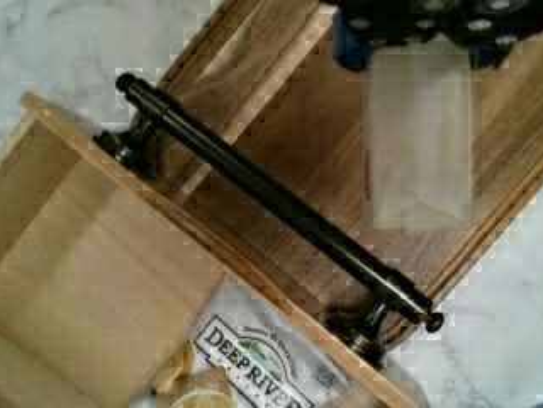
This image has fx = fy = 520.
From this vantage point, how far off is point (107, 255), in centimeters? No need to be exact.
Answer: About 47 centimeters.
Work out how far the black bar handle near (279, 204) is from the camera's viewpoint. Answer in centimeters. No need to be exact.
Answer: About 39 centimeters.
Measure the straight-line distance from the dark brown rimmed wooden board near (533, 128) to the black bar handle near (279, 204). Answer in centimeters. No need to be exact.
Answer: About 22 centimeters.
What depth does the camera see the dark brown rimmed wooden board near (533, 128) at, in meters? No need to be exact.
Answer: About 0.42 meters.
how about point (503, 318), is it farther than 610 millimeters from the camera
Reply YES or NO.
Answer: NO.
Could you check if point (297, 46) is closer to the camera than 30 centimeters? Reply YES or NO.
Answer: NO.
